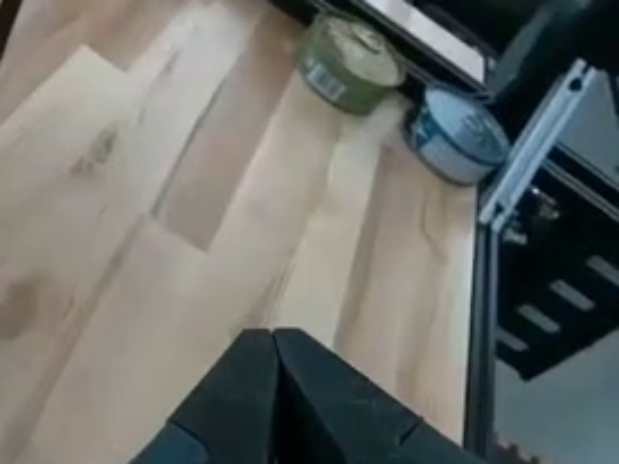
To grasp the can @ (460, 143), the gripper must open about 80 millimetres.
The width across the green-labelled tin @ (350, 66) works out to 84 millimetres.
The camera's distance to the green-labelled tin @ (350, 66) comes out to 563 millimetres.
